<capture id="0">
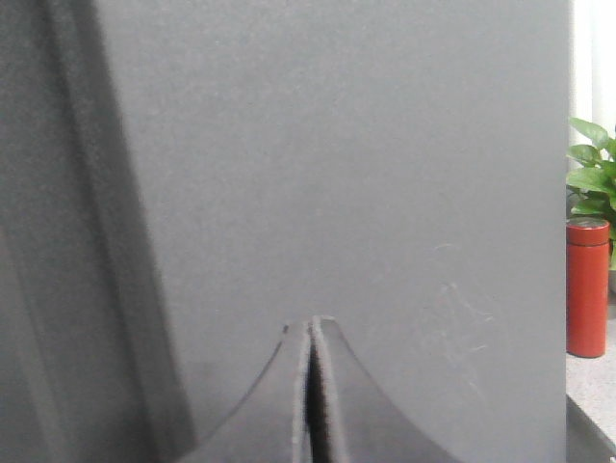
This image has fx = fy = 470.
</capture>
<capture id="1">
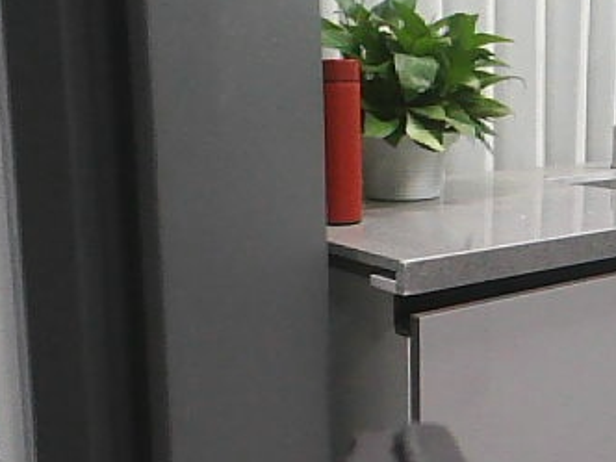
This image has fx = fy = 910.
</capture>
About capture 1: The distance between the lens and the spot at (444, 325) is 1145 mm.
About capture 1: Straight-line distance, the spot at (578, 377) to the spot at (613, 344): 84 mm.
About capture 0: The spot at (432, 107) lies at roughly 241 mm from the camera.
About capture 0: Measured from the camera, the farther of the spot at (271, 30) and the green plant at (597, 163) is the green plant at (597, 163).
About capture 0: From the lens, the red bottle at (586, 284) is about 784 mm away.
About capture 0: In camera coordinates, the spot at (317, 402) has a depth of 91 mm.
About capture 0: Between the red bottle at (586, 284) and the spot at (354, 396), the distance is 843 mm.
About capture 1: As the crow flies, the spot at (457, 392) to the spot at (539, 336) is 152 mm.
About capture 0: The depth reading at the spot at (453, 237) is 270 mm.
